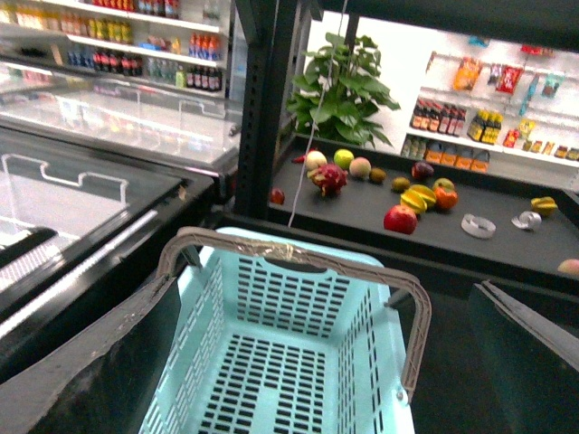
**The spot at pixel x=267, y=89 closer than the spot at pixel x=168, y=255?**
No

**Range to the spot at pixel x=554, y=205? No need to be exact. Reply in plain English.**
About 1.39 meters.

**Camera-to-spot at pixel x=266, y=158 range? No need to be exact. Reply in plain English.**
0.87 meters or so.

**distance camera the spot at pixel x=331, y=361
No need to be exact. Reply in plain English.**
Depth: 0.65 meters.

**How far is the spot at pixel x=558, y=391 from me, looking through this camera? No need to be exact. Reply in plain English.**
0.07 meters from the camera.

**What distance is the spot at pixel x=320, y=399 from the camera at? No need to be exact. Reply in plain English.**
I'd estimate 0.58 meters.

